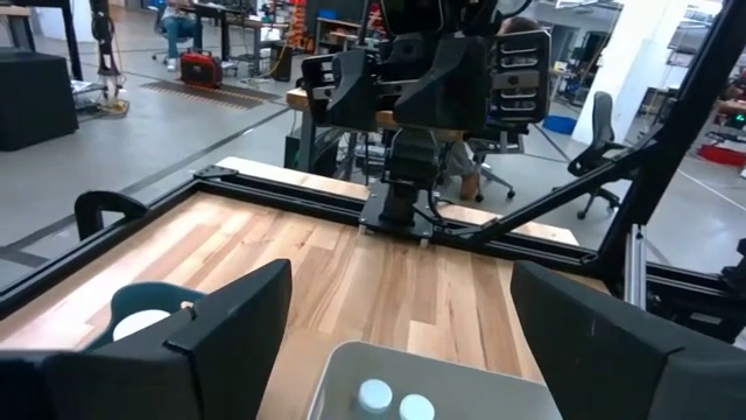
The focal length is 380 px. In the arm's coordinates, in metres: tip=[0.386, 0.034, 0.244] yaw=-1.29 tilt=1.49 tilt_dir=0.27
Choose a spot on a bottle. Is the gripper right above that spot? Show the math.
Bottle: pixel (374, 392)
Spot straight below the gripper: below the image
Error right in the image ≈ 0.018 m
Error up in the image ≈ 0.121 m
Image right, in the arm's axes = (cos(yaw), sin(yaw)) = (cos(-1.29), sin(-1.29)) = (0.277, -0.961)
Image up, in the arm's axes = (-sin(yaw), cos(yaw)) = (0.961, 0.277)
Move = error right × image right + error up × image up = 0.018 × (0.277, -0.961) + 0.121 × (0.961, 0.277) = (0.121, 0.016) m
New position = tip + move = (0.386, 0.034) + (0.121, 0.016) = (0.507, 0.050) m
Length of the move = √(0.121² + 0.016²) = 0.122 m
Lined up (within 0.02 m)? 0.122 ≥ 0.02, so no
